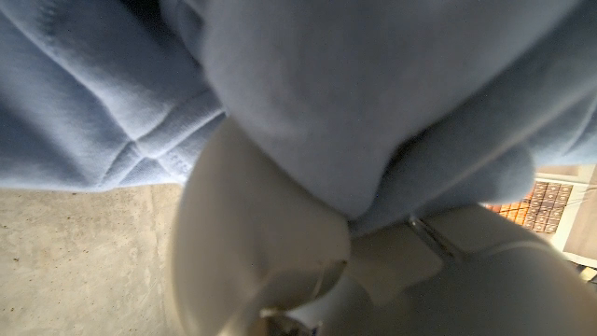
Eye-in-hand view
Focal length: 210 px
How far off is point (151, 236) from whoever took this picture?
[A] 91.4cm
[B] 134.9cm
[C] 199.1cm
[A] 91.4cm
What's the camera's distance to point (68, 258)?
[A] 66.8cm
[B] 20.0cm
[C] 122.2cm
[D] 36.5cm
[A] 66.8cm
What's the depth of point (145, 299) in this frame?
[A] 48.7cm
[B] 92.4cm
[B] 92.4cm
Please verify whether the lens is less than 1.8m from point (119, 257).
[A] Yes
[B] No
[A] Yes
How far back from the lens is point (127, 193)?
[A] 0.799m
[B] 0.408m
[A] 0.799m
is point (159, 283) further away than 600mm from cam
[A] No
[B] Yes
[B] Yes
